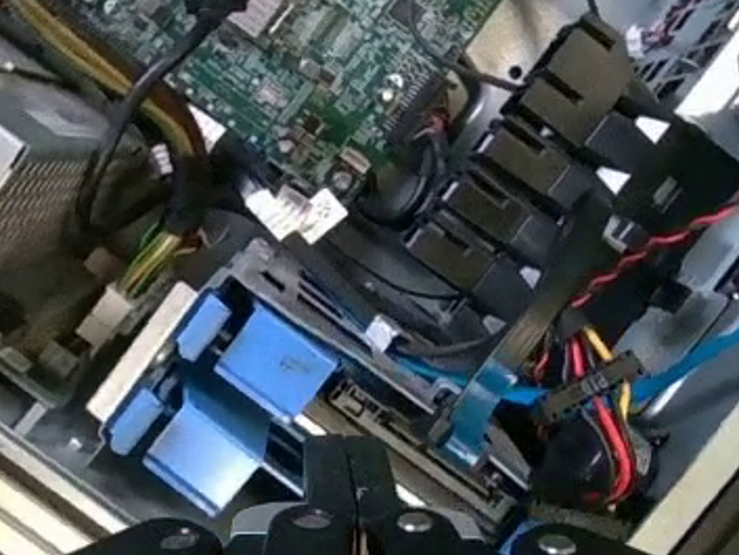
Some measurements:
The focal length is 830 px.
Query: Tell me the distance between point (x=465, y=124) and point (x=151, y=413). [cm]
Result: 19.5 centimetres
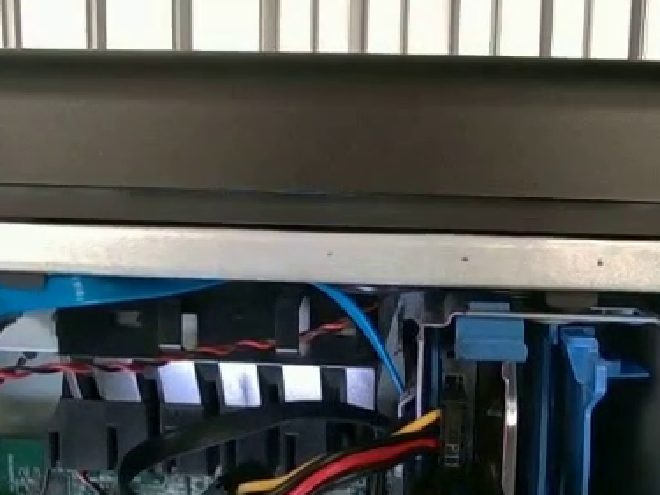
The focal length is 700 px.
Query: Tell me the distance between point (x=344, y=27) and point (x=4, y=243). [cm]
Result: 20.6 centimetres
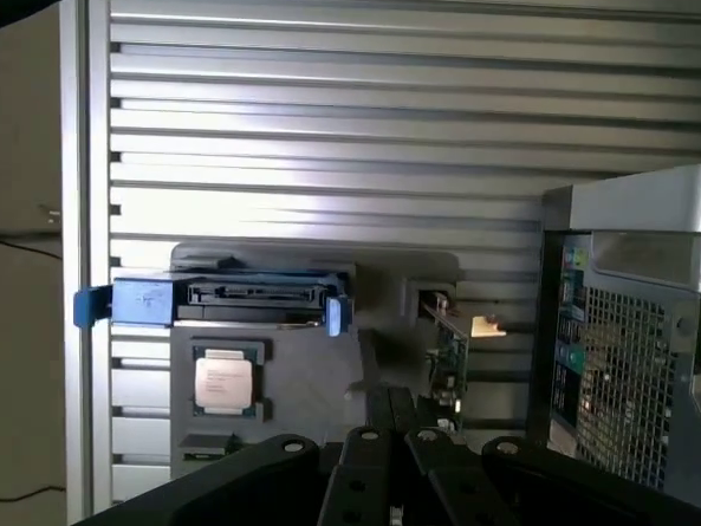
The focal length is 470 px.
Query: Tell me the distance between point (x=542, y=430) and point (x=564, y=57). [cm]
Result: 28.4 centimetres
